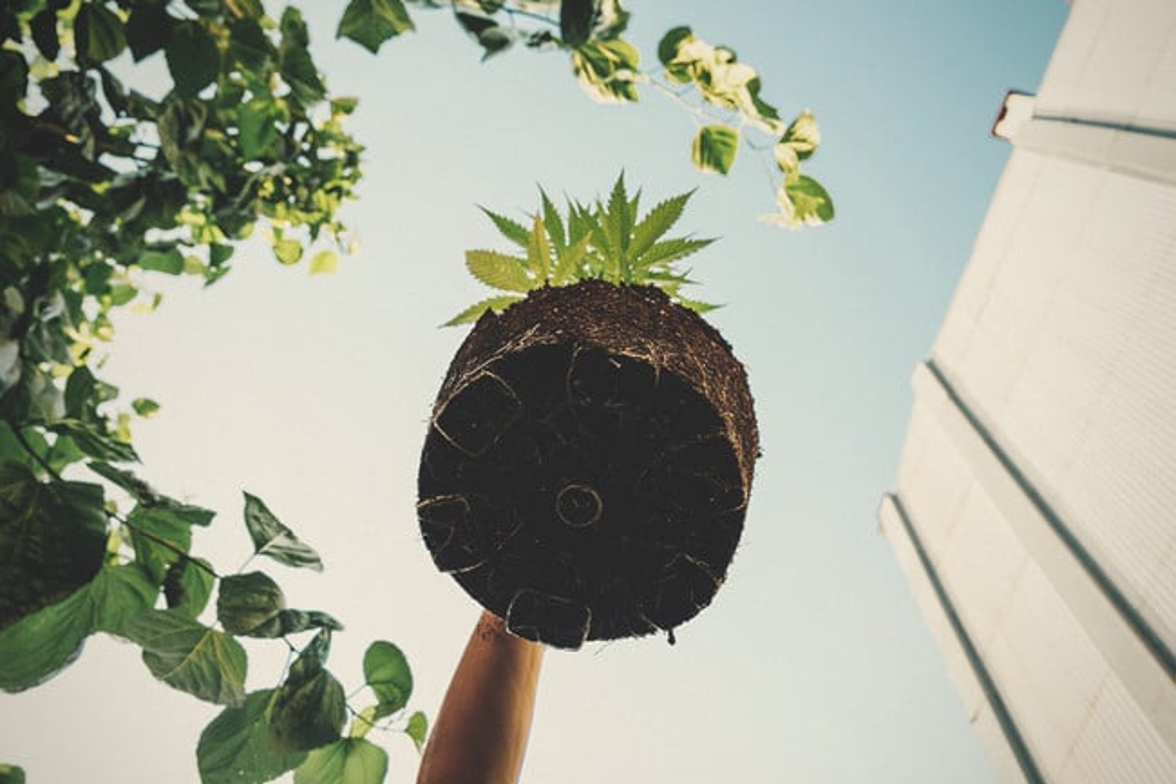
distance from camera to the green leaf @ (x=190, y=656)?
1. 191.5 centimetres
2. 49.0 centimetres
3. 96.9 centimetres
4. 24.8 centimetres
2
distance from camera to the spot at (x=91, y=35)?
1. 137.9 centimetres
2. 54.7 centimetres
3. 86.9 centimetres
2
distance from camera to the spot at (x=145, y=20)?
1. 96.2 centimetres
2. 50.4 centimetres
2
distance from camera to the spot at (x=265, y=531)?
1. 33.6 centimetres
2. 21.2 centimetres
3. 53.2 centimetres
3
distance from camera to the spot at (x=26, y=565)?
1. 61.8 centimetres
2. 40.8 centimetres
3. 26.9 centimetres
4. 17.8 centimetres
2
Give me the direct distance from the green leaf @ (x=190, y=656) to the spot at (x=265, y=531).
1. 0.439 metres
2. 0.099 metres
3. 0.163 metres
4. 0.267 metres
2
